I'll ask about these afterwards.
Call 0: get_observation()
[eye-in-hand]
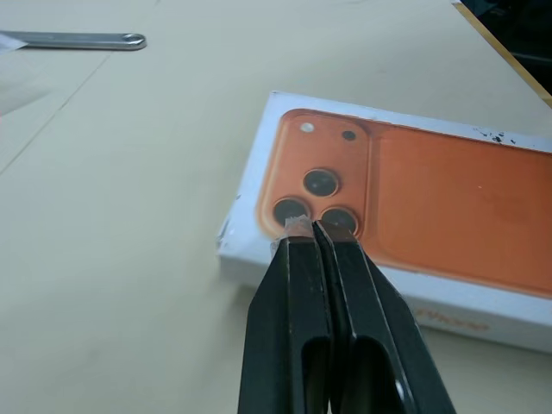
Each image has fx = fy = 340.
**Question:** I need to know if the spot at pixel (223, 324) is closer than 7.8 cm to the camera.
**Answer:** nope

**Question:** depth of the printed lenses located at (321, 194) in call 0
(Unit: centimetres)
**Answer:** 13.9 cm

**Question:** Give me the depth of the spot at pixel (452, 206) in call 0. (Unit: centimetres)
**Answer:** 13.6 cm

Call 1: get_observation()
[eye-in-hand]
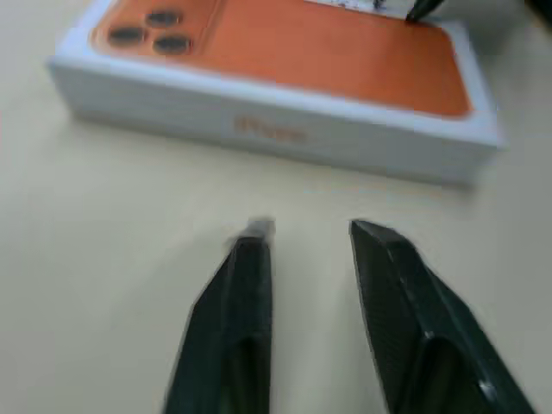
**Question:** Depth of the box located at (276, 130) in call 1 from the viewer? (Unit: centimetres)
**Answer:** 13.9 cm

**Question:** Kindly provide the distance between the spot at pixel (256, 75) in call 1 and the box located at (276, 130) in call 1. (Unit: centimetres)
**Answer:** 2.3 cm

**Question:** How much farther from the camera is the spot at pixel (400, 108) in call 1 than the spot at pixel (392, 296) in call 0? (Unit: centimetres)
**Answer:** 7.0 cm

